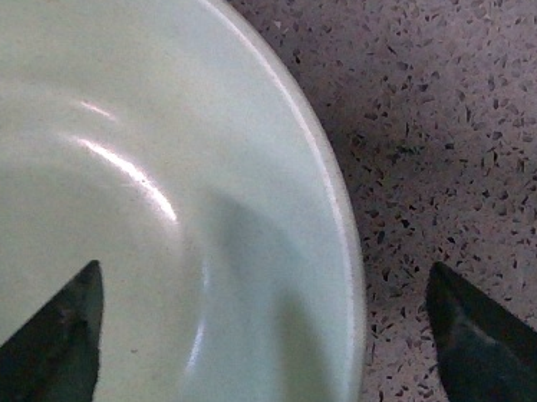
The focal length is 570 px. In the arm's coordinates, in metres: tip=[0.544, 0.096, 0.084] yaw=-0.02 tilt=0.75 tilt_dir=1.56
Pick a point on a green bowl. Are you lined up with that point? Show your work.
Green bowl: pixel (0, 98)
Going straight down, the gripper lands at: (243, 276)
Offset right in the picture ≈ -0.057 m
Offset up in the picture ≈ 0.039 m
Picture right, in the arm's axes = (cos(yaw), sin(yaw)) = (cos(-0.02), sin(-0.02)) = (1.000, -0.020)
Picture up, in the arm's axes = (-sin(yaw), cos(yaw)) = (0.020, 1.000)
Move = offset right × picture right + offset up × picture up = -0.057 × (1.000, -0.020) + 0.039 × (0.020, 1.000) = (-0.056, 0.040) m
Target = tip + move = (0.544, 0.096) + (-0.056, 0.040) = (0.488, 0.136) m
Length of the move = √((-0.056)² + 0.040²) = 0.069 m
Lined up (within 0.02 m)? 0.069 ≥ 0.02, so no
